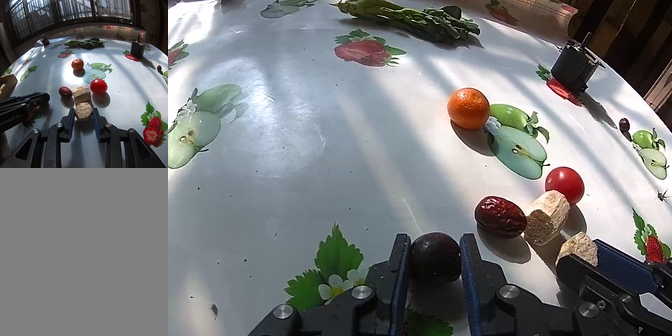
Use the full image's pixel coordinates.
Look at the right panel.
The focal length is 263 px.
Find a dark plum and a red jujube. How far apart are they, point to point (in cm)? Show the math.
Dark plum: at (435, 257), depth: about 11.2 cm
Red jujube: at (499, 217), depth: about 14.4 cm
Difference in the image plane: about 3.8 cm
Depth difference = 14.4 - 11.2 = 3.2 cm
Straight-line distance = sqrt(difference in the image plane^2 + depth difference^2) = sqrt(3.8^2 + 3.2^2) = 5.0 cm
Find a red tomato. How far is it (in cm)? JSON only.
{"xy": [564, 183], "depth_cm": 16.9}
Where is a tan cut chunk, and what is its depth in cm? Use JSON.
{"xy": [546, 217], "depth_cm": 14.4}
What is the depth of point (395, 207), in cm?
14.8
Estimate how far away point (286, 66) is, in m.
0.199
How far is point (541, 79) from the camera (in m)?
0.326
